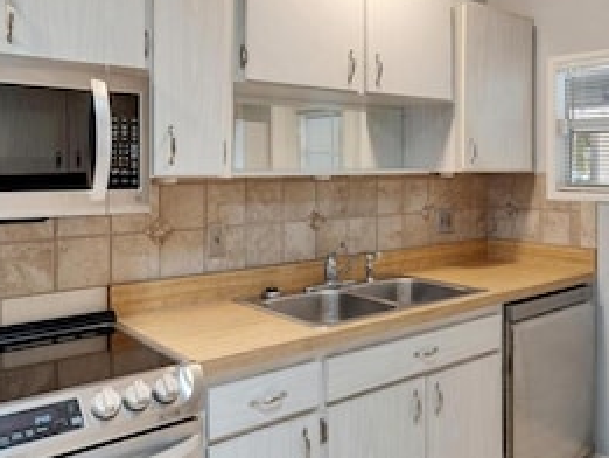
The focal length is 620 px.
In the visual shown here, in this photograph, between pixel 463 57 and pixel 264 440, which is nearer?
pixel 264 440

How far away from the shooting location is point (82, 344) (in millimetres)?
1965

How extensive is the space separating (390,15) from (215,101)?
0.88 metres

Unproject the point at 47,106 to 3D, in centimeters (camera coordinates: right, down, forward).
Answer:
(-67, -34, 174)

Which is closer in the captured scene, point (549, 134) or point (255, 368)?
point (255, 368)

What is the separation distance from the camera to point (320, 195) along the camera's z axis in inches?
107

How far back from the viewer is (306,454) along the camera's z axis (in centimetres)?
192

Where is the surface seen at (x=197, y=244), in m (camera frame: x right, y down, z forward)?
(-0.38, 0.05, 2.37)

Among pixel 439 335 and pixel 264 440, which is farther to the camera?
pixel 439 335

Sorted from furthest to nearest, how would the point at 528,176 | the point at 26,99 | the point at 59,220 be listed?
the point at 528,176
the point at 59,220
the point at 26,99

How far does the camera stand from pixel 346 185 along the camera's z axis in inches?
110

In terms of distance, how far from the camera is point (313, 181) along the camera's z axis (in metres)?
2.69

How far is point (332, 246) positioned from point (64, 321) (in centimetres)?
112

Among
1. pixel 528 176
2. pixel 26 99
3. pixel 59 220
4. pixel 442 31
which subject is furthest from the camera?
pixel 528 176

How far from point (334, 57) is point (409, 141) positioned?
31.8 inches

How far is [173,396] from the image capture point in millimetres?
1653

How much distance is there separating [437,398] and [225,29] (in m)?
1.47

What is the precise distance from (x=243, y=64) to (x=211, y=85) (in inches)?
5.8

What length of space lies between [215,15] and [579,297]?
1974 mm

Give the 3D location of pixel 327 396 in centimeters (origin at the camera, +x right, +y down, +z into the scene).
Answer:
(9, 51, 196)

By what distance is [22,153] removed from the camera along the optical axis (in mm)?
1711

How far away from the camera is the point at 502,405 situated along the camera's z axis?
2.44 meters

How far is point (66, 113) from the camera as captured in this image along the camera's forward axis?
5.80 ft
